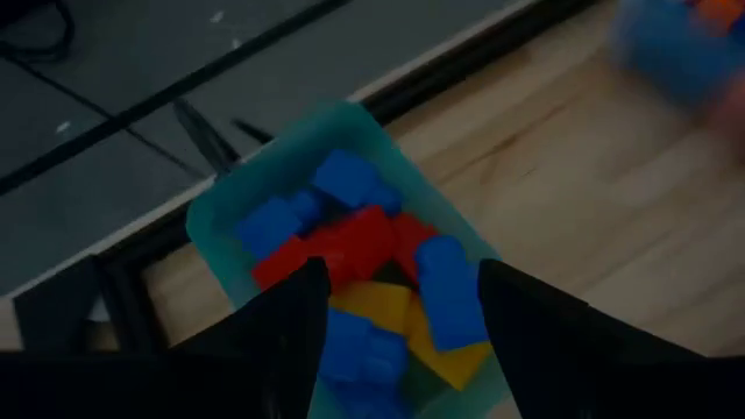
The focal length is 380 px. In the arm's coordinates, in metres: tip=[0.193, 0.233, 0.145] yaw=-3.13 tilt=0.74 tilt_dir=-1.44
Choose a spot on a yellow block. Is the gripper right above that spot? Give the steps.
Yellow block: pixel (456, 364)
Spot straight below the gripper: (415, 321)
Error right in the picture ≈ 0.022 m
Error up in the picture ≈ -0.023 m
Picture right, in the arm's axes = (cos(yaw), sin(yaw)) = (cos(-3.13), sin(-3.13)) = (-1.000, -0.012)
Picture up, in the arm's axes = (-sin(yaw), cos(yaw)) = (0.012, -1.000)
Move = error right × picture right + error up × picture up = 0.022 × (-1.000, -0.012) + (-0.023) × (0.012, -1.000) = (-0.022, 0.023) m
Target = tip + move = (0.193, 0.233) + (-0.022, 0.023) = (0.171, 0.256) m
Distance to move = √((-0.022)² + 0.023²) = 0.032 m
Lined up (within 0.02 m)? 0.032 ≥ 0.02, so no
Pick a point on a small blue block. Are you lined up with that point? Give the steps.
Small blue block: pixel (345, 178)
Spot straight below the gripper: (415, 321)
Error right in the picture ≈ -0.043 m
Error up in the picture ≈ 0.092 m
Picture right, in the arm's axes = (cos(yaw), sin(yaw)) = (cos(-3.13), sin(-3.13)) = (-1.000, -0.012)
Picture up, in the arm's axes = (-sin(yaw), cos(yaw)) = (0.012, -1.000)
Move = error right × picture right + error up × picture up = -0.043 × (-1.000, -0.012) + 0.092 × (0.012, -1.000) = (0.044, -0.091) m
Target = tip + move = (0.193, 0.233) + (0.044, -0.091) = (0.237, 0.142) m
Distance to move = √(0.044² + (-0.091)²) = 0.101 m
Lined up (within 0.02 m)? 0.101 ≥ 0.02, so no
